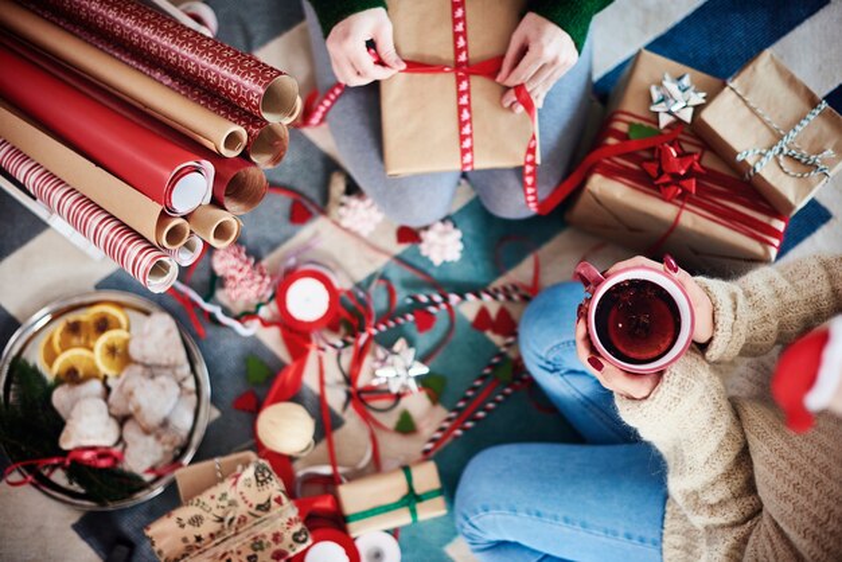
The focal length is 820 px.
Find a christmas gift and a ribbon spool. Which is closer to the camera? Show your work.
Christmas gift: at (671, 178), depth ≈ 94.8 cm
Ribbon spool: at (308, 299), depth ≈ 106.2 cm
Depths: 94.8 < 106.2
Closer to the camera: christmas gift
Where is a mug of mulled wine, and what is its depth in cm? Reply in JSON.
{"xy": [638, 317], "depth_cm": 74.2}
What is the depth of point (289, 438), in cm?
101.7
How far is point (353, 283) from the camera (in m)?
1.131
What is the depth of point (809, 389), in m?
0.519
